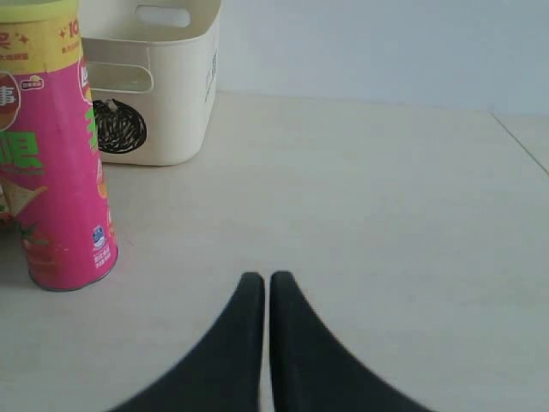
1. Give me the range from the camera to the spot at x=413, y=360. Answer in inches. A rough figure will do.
about 12 in
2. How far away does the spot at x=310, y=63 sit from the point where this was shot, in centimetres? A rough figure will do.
about 63 cm
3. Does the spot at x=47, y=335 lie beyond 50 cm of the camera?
no
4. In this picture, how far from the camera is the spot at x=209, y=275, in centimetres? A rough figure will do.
about 35 cm
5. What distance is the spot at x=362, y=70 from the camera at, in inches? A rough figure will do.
about 25 in
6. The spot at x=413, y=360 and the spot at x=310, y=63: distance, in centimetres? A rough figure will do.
about 45 cm
